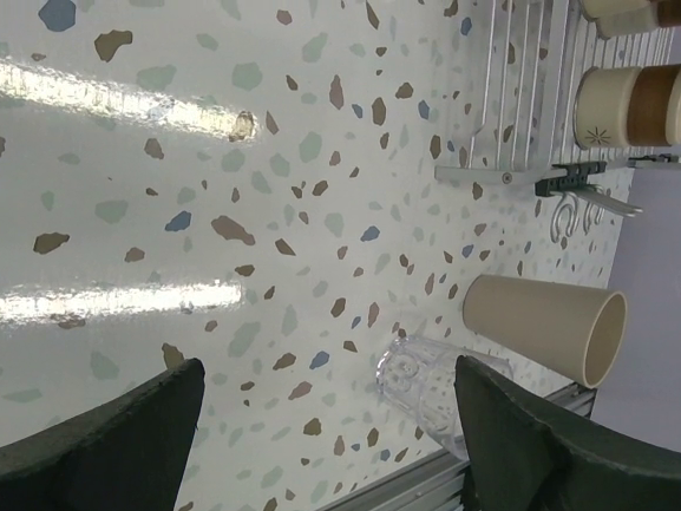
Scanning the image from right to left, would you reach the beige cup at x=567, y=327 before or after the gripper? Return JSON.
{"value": "before"}
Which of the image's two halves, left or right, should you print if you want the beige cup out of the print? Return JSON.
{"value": "left"}
